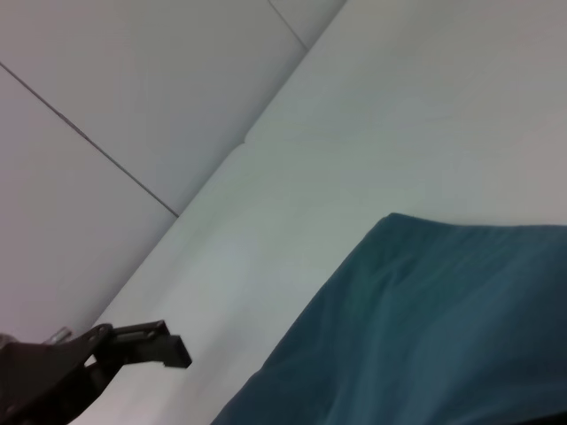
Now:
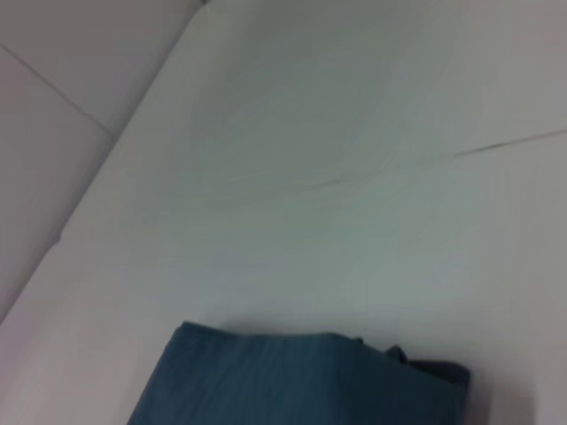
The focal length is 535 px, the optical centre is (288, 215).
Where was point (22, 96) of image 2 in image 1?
out of view
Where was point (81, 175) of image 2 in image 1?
[269, 81]
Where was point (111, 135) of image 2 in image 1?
[301, 44]
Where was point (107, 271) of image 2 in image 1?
[291, 171]
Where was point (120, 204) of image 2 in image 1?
[306, 111]
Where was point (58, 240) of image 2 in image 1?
[242, 140]
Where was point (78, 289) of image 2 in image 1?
[261, 185]
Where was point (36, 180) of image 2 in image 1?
[230, 79]
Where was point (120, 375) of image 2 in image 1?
[301, 265]
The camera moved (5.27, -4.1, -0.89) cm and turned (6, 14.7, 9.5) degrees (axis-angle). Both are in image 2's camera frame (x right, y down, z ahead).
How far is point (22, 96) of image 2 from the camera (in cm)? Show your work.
In image 1: out of view, so can't triangulate
Estimated depth ≈ 86.6 cm
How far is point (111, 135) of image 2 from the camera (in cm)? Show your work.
In image 1: (301, 44)
Lens distortion: small
Corrected for the turn = (301, 44) rotated by (-6, -14.7, -9.5) degrees = (139, 111)
Disparity in x = 139 - 111 = 28 px
Pixels from centre = 139 - 288 = -149 px
Depth = (focal length × move right - pixels from centre × move ahead) / disparity = (535 × 5.27 - (-149) × (-0.89)) / 28 = (2819.45 - 132.61) / 28 = 2686.84 / 28 = 96.0 cm
